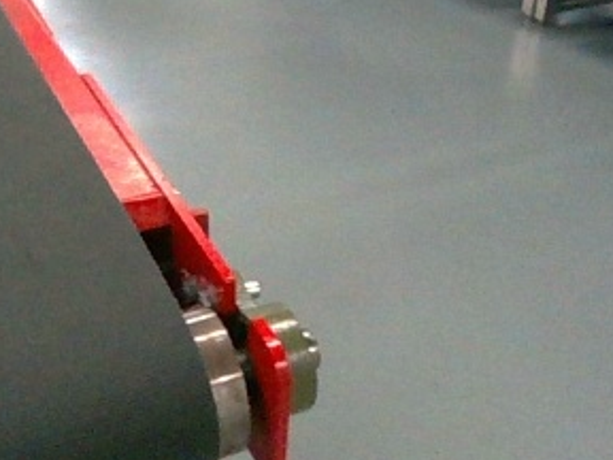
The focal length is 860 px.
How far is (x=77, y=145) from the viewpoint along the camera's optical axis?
61.8cm

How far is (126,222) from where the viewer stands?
535mm

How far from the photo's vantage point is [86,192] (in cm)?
56.4

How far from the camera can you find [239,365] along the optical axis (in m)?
0.461

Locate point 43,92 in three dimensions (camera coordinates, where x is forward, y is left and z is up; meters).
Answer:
(0.702, 0.221, 0.116)

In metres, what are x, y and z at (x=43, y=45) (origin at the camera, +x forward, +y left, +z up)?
(0.786, 0.248, 0.174)

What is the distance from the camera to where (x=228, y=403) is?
45.3 centimetres

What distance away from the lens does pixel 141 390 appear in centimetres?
43.3

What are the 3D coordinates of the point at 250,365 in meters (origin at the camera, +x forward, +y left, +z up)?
(0.473, 0.032, -0.074)

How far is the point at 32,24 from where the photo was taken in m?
0.835

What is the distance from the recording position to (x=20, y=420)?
0.406m

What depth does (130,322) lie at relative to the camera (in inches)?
18.01
